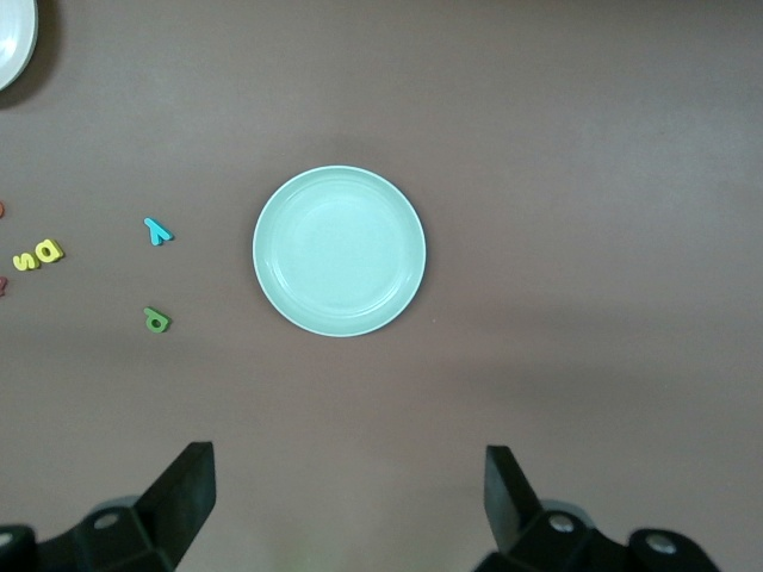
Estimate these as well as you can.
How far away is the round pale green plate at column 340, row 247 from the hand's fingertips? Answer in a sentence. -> The separation between the fingertips and the round pale green plate measures 402 millimeters.
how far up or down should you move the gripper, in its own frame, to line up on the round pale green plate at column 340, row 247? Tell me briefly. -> It's 63 millimeters up in the gripper's frame.
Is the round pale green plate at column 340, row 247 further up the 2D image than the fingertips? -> Yes.
